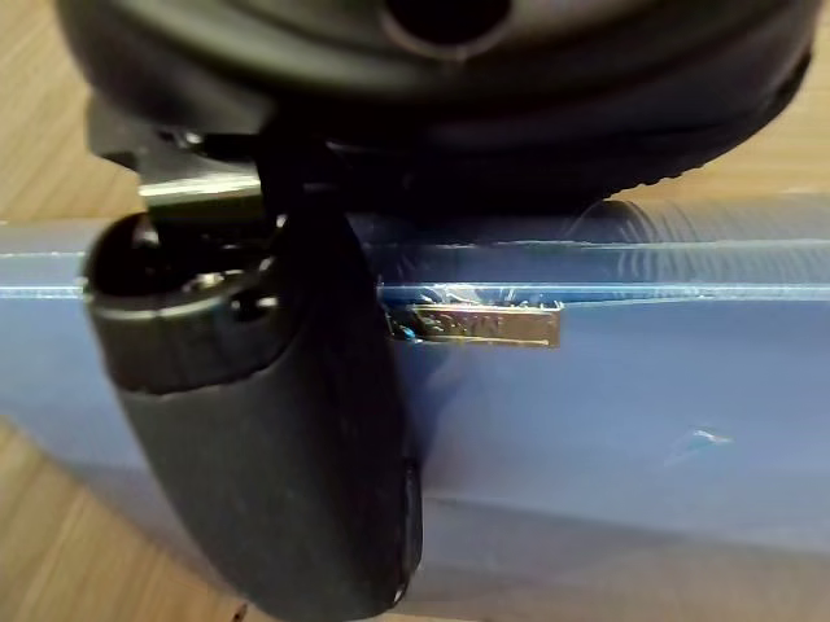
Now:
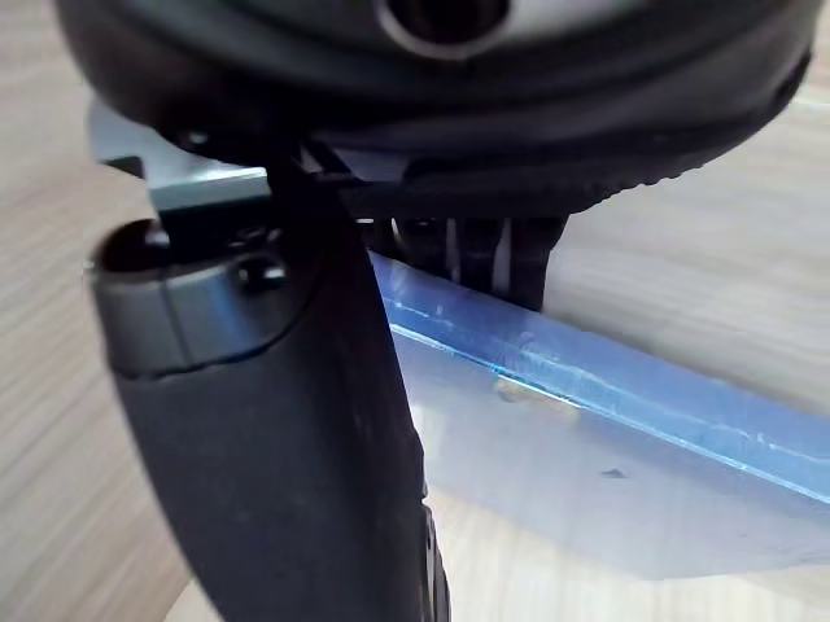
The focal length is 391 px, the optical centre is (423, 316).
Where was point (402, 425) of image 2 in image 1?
on the gripper
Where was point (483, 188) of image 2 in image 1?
on the gripper
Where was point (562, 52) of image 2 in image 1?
on the gripper
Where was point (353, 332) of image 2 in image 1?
on the gripper
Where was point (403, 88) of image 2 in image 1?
on the gripper
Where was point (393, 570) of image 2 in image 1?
on the gripper
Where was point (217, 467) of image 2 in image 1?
on the gripper
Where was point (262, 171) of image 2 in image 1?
moved
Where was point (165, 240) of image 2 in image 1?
on the gripper
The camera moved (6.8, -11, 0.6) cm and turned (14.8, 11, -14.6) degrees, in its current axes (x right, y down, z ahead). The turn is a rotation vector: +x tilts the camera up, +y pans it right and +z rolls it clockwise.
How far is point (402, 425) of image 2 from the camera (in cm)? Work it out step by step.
In image 1: it moves with the camera, so can't triangulate
Estimated depth ~ 7.5 cm
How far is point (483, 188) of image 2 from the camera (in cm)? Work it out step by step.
In image 1: it moves with the camera, so can't triangulate
Estimated depth ~ 6.5 cm
